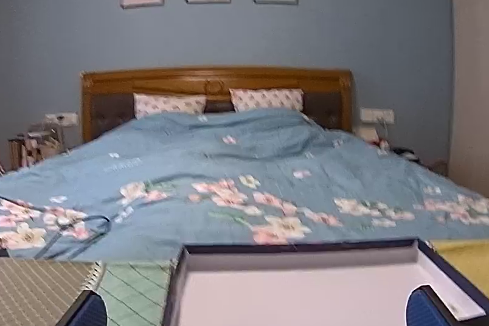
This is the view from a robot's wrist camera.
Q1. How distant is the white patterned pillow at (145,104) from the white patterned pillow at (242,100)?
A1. 606 millimetres

